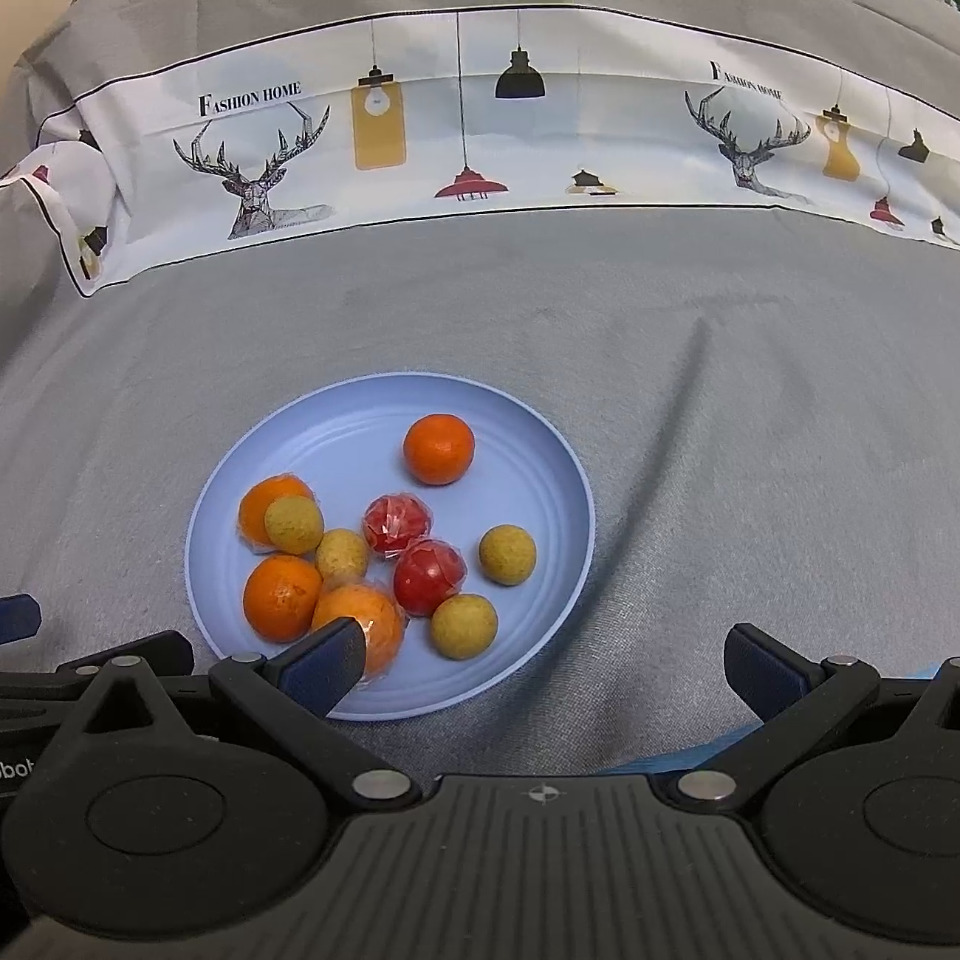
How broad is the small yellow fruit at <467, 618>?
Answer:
Roughly 2.9 centimeters.
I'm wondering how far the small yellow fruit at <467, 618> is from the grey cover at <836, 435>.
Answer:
About 26.7 centimeters, straight-line.
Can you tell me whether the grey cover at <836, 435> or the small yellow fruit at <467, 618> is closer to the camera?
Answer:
I'd say the small yellow fruit.
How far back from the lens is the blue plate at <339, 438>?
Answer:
Somewhere near 30.3 centimeters.
